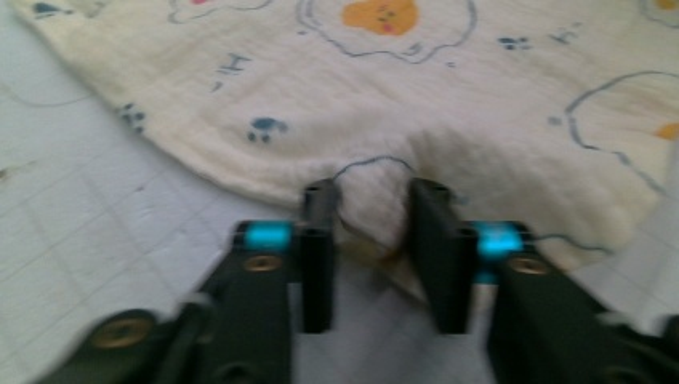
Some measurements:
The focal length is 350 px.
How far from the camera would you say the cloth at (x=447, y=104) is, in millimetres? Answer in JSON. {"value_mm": 136}
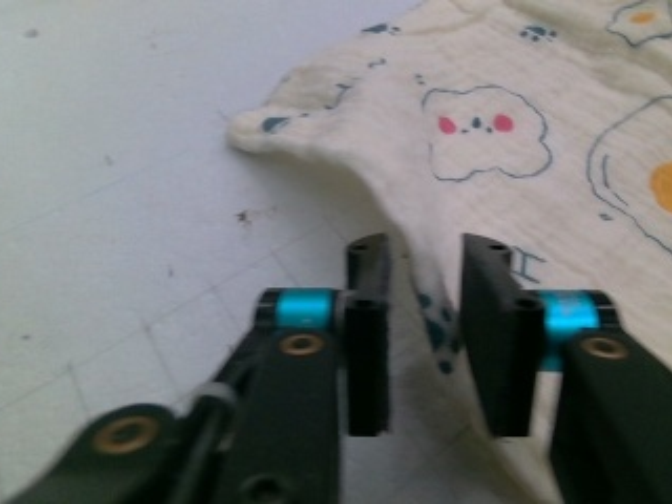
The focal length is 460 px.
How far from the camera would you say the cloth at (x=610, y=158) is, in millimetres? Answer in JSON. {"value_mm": 155}
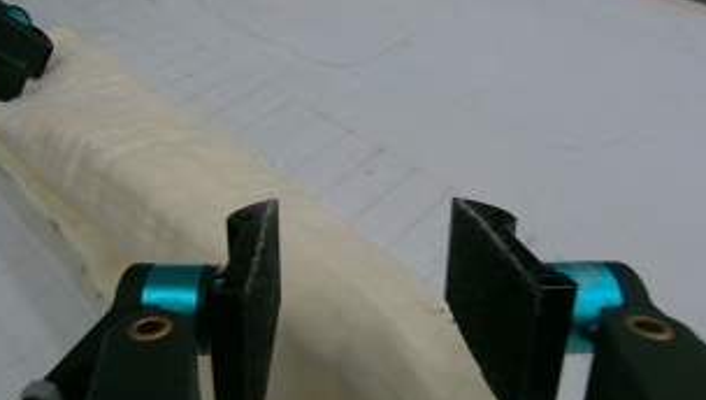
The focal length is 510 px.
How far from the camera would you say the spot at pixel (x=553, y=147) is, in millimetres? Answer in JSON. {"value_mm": 251}
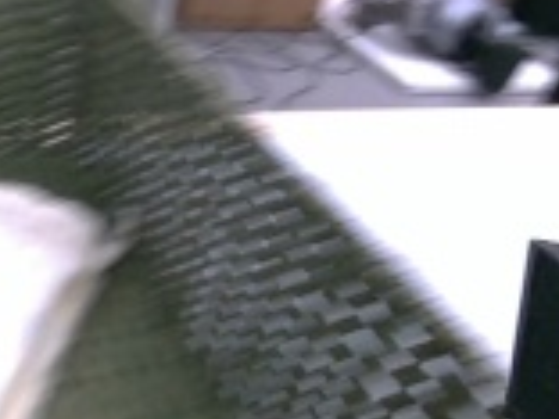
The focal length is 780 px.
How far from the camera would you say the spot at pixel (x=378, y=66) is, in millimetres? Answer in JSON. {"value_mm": 2662}
